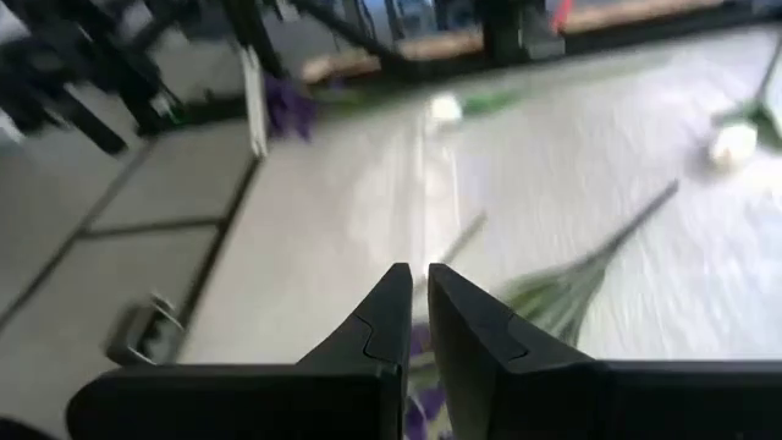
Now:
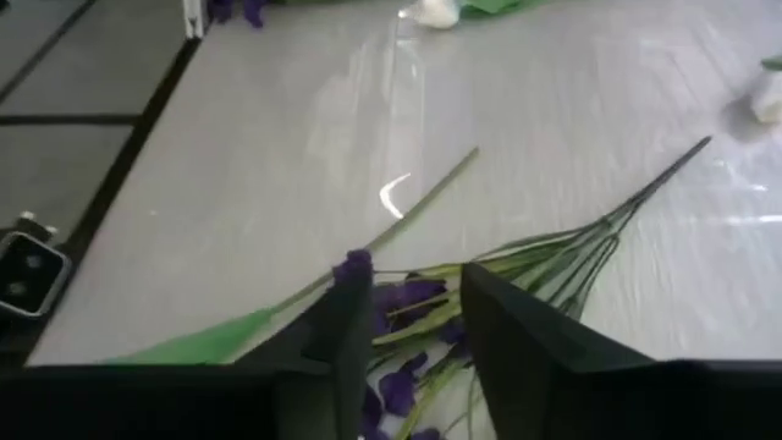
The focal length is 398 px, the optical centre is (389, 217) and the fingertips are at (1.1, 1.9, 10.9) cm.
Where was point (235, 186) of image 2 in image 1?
[299, 262]
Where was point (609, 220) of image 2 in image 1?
[596, 259]
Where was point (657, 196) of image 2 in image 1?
[636, 235]
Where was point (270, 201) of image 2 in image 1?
[328, 270]
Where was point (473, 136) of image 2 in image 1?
[481, 203]
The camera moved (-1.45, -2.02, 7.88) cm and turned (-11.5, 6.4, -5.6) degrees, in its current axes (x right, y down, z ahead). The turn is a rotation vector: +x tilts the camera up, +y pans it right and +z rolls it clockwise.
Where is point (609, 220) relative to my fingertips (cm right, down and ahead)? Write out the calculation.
In image 1: (596, 259)
Lens distortion: small
With the camera's turn undone = (596, 259) rotated by (11.5, -6.4, 5.6) degrees = (540, 196)
Parallax in x = 540 − 609 = -69 px
Pixels from centre = 540 − 389 = 151 px
Depth = (focal length × move right − pixels from centre × move ahead) / parallax = (398 × (-1.45) − 151 × 7.88) / (-69) = (-577.1 − 1189.88) / (-69) = -1766.98 / (-69) = 25.6 cm
Right of the camera ≈ 14.3 cm
Down from the camera ≈ 0.2 cm
From the fingertips = (right, down, depth) − fingertips = (14.3, 0.2, 25.6) − (1.1, 1.9, 10.9) = (13.2, -1.7, 14.7) cm
Between the fingers? no
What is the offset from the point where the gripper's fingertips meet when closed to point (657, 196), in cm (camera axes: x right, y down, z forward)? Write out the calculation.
In image 1: (636, 235)
Lens distortion: small
With the camera's turn undone = (636, 235) rotated by (11.5, -6.4, 5.6) degrees = (580, 177)
Parallax in x = 580 − 657 = -77 px
Pixels from centre = 580 − 389 = 191 px
Depth = (focal length × move right − pixels from centre × move ahead) / parallax = (398 × (-1.45) − 191 × 7.88) / (-77) = (-577.1 − 1505.08) / (-77) = -2082.18 / (-77) = 27.0 cm
Right of the camera ≈ 18.5 cm
Down from the camera ≈ -1.5 cm
From the fingertips = (right, down, depth) − fingertips = (18.5, -1.5, 27.0) − (1.1, 1.9, 10.9) = (17.4, -3.4, 16.1) cm
Between the fingers? no
